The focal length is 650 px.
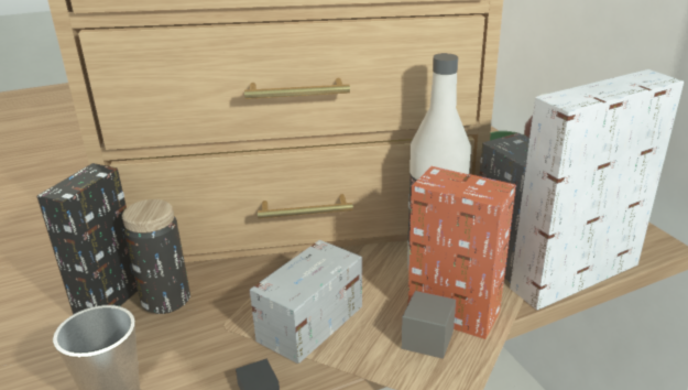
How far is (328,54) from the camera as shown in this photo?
0.80 meters

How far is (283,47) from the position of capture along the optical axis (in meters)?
0.79

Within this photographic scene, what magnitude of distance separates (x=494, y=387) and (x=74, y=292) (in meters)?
1.03

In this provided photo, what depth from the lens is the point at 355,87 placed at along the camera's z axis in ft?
2.71

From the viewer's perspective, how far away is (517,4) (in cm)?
128.3

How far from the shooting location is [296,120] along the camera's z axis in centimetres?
83.7

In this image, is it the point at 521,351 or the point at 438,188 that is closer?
the point at 438,188

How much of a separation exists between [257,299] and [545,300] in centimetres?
36.4

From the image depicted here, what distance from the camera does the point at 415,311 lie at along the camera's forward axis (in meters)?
0.74

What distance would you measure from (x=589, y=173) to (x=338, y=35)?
0.34 metres

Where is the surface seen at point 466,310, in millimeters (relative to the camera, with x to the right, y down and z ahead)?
(146, 138, 765)

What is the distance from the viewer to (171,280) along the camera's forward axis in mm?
812

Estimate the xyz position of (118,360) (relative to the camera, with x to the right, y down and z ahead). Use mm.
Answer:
(-223, 165, 658)

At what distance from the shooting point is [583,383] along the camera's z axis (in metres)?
1.35

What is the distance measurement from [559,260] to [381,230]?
0.855 feet
